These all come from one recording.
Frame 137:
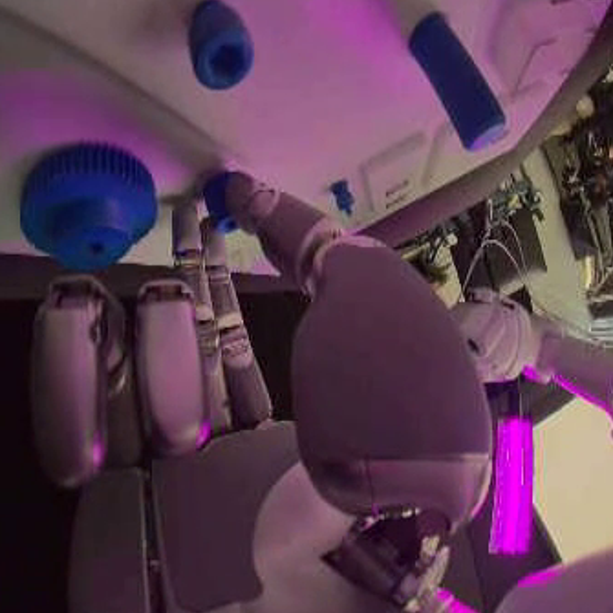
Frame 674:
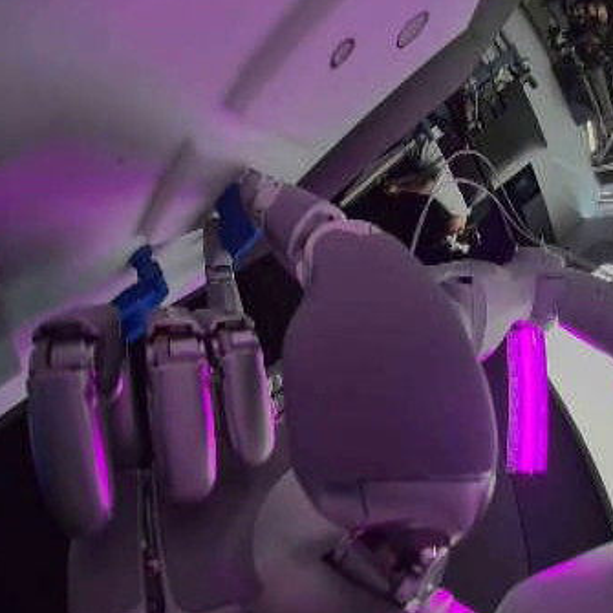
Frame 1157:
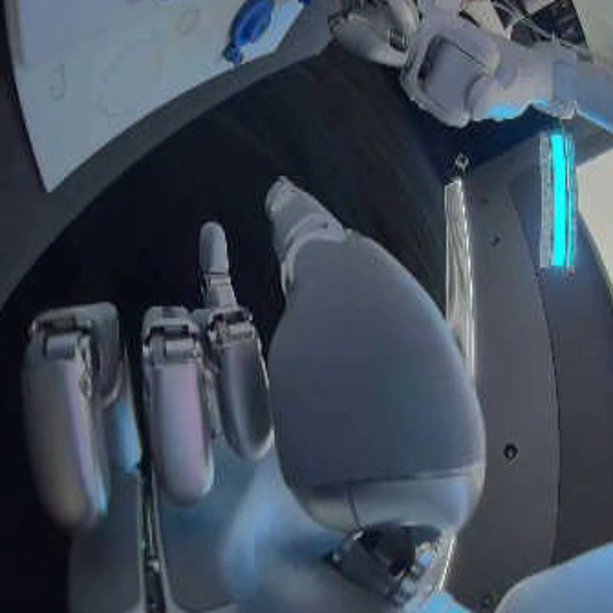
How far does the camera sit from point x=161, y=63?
145 mm
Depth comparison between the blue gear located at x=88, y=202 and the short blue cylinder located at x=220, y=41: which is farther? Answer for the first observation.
the blue gear
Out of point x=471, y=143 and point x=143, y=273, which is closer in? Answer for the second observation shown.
point x=143, y=273
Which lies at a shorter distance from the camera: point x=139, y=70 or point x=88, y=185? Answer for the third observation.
point x=139, y=70
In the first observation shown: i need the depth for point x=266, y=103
77 mm
